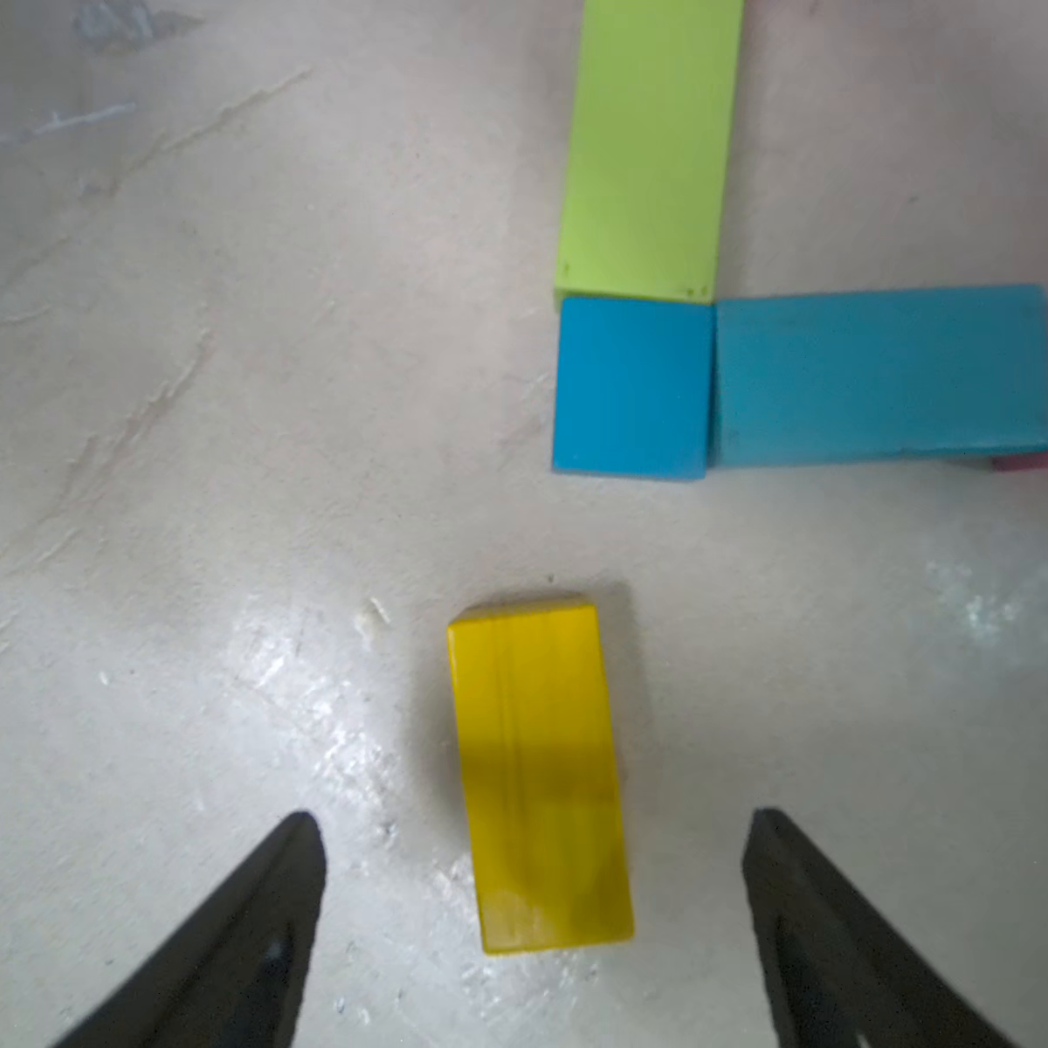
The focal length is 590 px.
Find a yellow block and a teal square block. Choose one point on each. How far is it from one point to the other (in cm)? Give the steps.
Yellow block: pixel (536, 770), depth ≈ 11.3 cm
Teal square block: pixel (630, 386), depth ≈ 11.1 cm
Offset across the image ≈ 7.1 cm
Depth offset = 11.3 - 11.1 = 0.2 cm
Distance = √(offset across the image² + depth offset²) = √(7.1² + 0.2²) = 7.1 cm
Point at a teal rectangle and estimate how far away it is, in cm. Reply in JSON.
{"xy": [879, 378], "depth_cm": 11.0}
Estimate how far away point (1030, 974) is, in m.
0.123
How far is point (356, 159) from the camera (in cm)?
12.7
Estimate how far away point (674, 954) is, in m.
0.125
